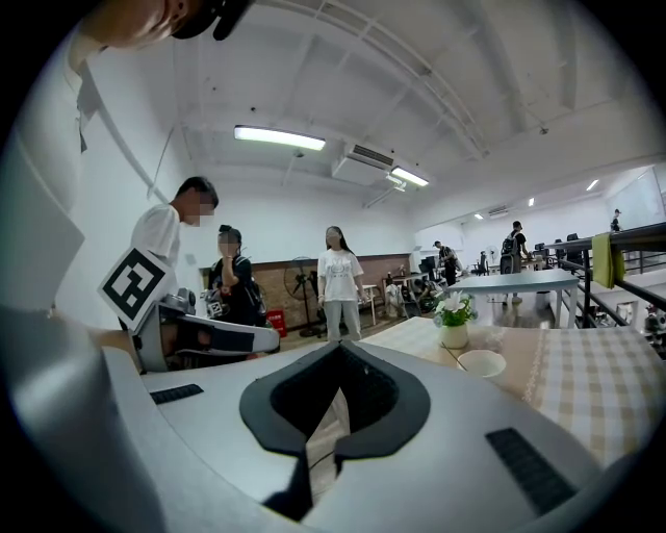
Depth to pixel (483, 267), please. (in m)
4.42
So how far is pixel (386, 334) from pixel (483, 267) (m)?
6.19
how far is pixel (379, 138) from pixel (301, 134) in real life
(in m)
1.57
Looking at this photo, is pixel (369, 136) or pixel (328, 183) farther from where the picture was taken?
pixel (328, 183)
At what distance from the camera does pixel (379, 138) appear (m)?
2.40
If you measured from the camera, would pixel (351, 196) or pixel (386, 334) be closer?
pixel (386, 334)
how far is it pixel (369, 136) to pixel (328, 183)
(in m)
1.35
